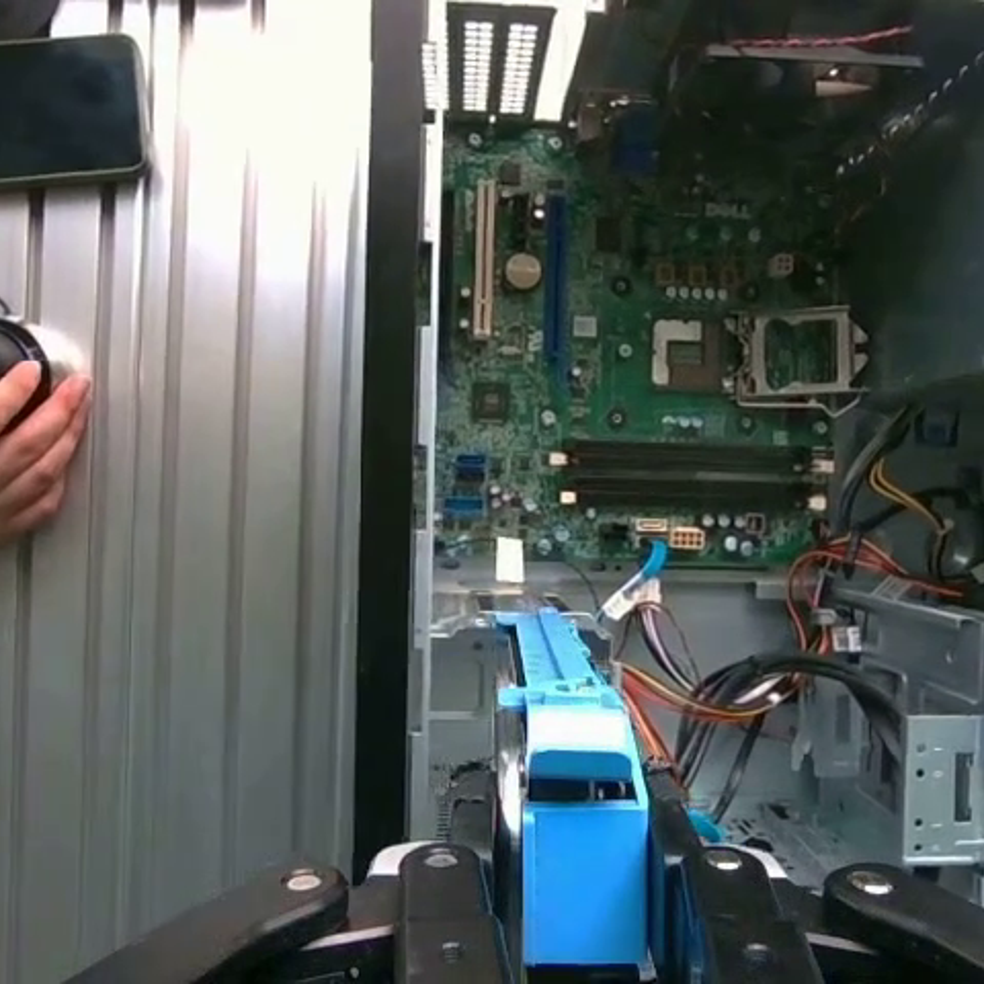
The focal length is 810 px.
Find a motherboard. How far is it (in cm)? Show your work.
Location: (652, 347)
Opposite edges: (643, 548), (656, 160)
Size in pixels = √((656 - 643)² + (548 - 160)²) = 388 px
Physical size ≈ 22.5 cm
Depth = focal length · physical size / size in pixels = 810 · 22.5 / 388 = 47.0 cm
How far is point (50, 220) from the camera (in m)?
0.465
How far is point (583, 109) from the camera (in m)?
0.445
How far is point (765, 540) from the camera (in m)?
0.476
